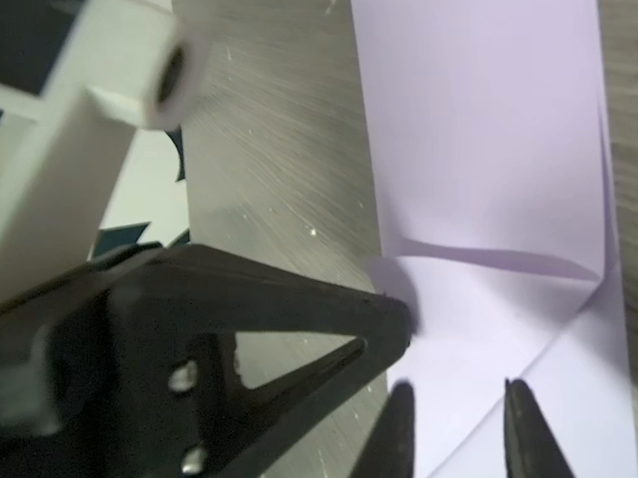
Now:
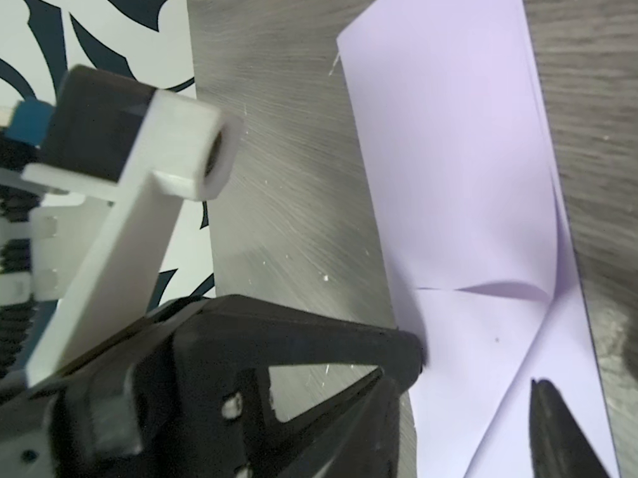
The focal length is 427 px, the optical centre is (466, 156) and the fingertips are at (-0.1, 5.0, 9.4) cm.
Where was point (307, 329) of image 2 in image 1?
[279, 291]
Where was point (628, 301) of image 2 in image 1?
out of view
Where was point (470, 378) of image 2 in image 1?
[476, 354]
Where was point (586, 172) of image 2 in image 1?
[623, 113]
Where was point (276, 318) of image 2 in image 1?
[242, 276]
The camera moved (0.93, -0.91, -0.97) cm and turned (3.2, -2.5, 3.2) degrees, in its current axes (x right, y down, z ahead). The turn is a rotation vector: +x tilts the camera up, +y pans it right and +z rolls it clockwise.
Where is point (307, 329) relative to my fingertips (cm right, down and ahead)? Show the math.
Same point in image 1: (279, 291)
Lens distortion: small, but non-square pixels can throw off triangulation
Estimated depth: about 14.7 cm
Right of the camera: about -5.4 cm
Down from the camera: about 5.6 cm
Offset = (right, down, depth) - fingertips = (-5.4, 5.6, 14.7) - (-0.1, 5.0, 9.4) = (-5.3, 0.6, 5.3) cm
Would the fingertips close on that exact spot? no
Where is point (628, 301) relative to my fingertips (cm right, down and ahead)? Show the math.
Same point in image 1: out of view, so can't triangulate
Estimated depth: about 9.6 cm
Right of the camera: about 3.7 cm
Down from the camera: about 3.1 cm
Offset = (right, down, depth) - fingertips = (3.7, 3.1, 9.6) - (-0.1, 5.0, 9.4) = (3.8, -1.9, 0.2) cm
Would the fingertips close on that exact spot? maybe
